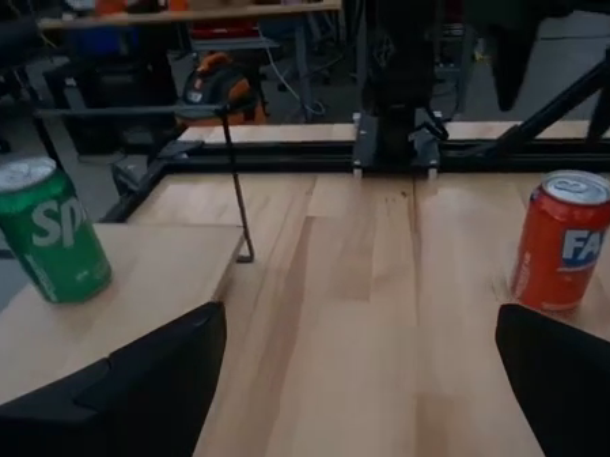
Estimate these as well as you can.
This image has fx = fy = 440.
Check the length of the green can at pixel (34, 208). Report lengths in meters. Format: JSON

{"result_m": 0.130}

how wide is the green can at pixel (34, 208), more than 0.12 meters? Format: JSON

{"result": false}

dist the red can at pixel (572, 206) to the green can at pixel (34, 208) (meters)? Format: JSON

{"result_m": 0.423}

